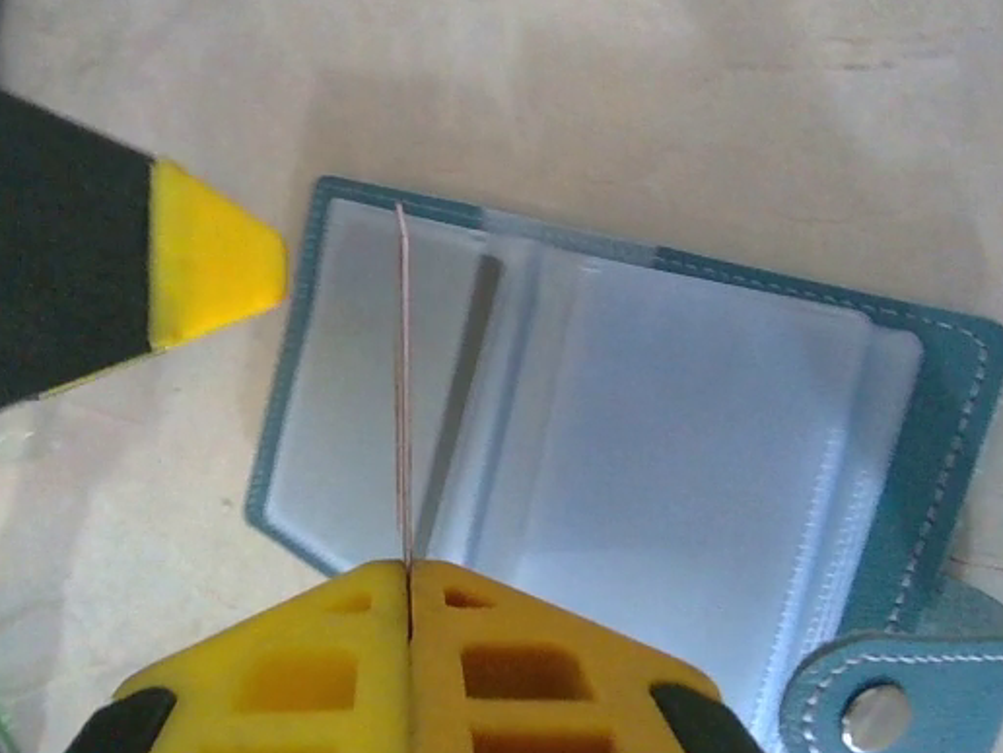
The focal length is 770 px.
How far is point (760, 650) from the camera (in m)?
0.133
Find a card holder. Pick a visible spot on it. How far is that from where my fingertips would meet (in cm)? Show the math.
Where the fingertips would meet: pixel (409, 606), depth ≈ 9.3 cm
Card holder: pixel (714, 456), depth ≈ 13.8 cm
Ahead = object depth - fingertip depth = 13.8 - 9.3 = 4.5 cm
Right of the fingertips ≈ 5.6 cm
Down from the fingertips ≈ -1.0 cm
Total distance = √(ahead² + right² + down²) = √(4.5² + 5.6² + (-1.0)²) = 7.3 cm
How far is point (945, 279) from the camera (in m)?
0.124
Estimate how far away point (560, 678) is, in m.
0.070
